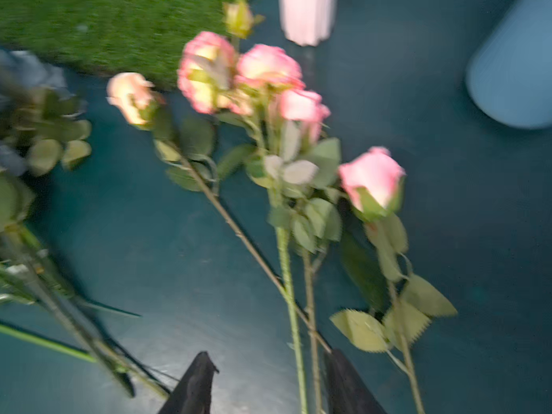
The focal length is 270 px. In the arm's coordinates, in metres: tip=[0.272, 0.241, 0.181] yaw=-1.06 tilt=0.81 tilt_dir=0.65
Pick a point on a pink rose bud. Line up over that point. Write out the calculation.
Pink rose bud: at (375, 172)
Spot straight below the gripper: (290, 339)
Gap right in the picture ≈ 0.081 m
Gap up in the picture ≈ 0.133 m
Picture right, in the arm's axes = (cos(yaw), sin(yaw)) = (cos(-1.06), sin(-1.06)) = (0.489, -0.872)
Picture up, in the arm's axes = (-sin(yaw), cos(yaw)) = (0.872, 0.489)
Move = gap right × picture right + gap up × picture up = 0.081 × (0.489, -0.872) + 0.133 × (0.872, 0.489) = (0.156, -0.006) m
New position = tip + move = (0.272, 0.241) + (0.156, -0.006) = (0.428, 0.235) m
Length of the move = √(0.156² + (-0.006)²) = 0.156 m
Already lined up (within 0.02 m)? 0.156 ≥ 0.02, so no
